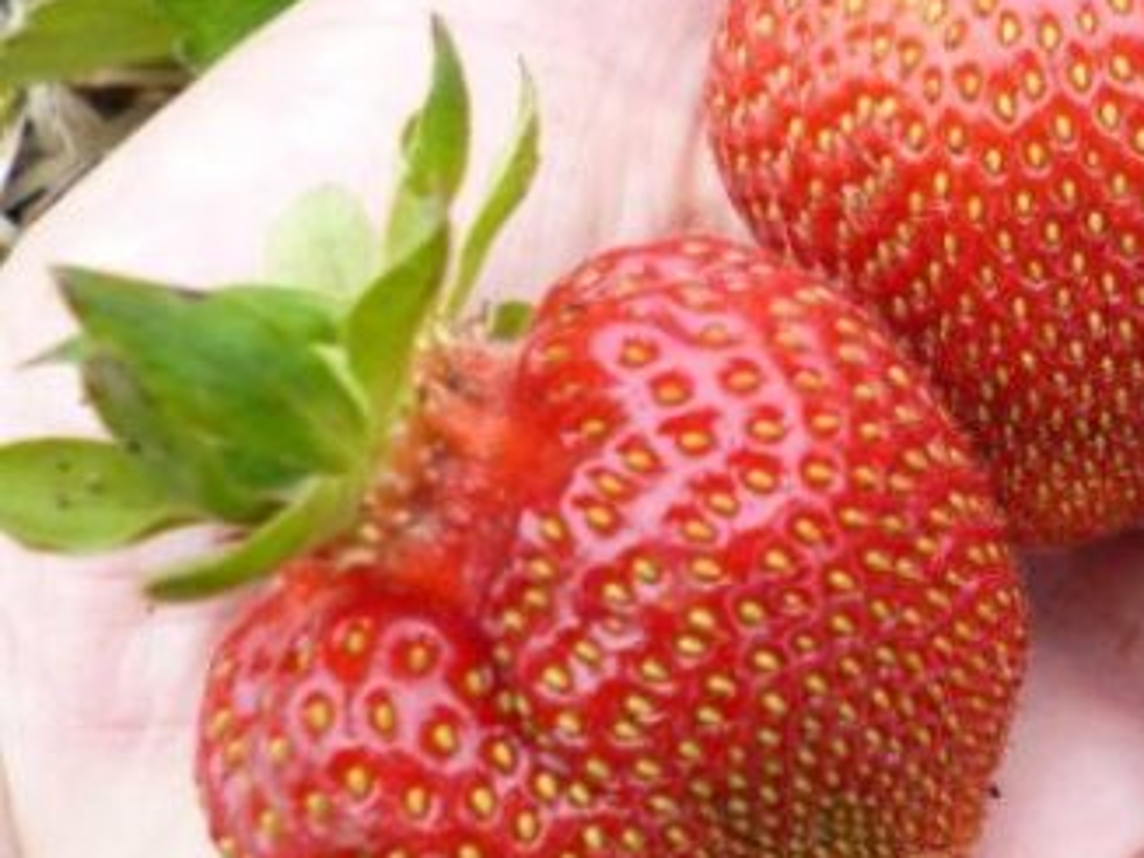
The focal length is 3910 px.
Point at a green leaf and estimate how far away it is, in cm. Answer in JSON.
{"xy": [218, 383], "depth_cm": 21.9}
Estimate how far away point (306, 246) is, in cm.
23.2
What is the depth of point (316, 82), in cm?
29.0
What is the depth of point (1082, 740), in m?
0.295
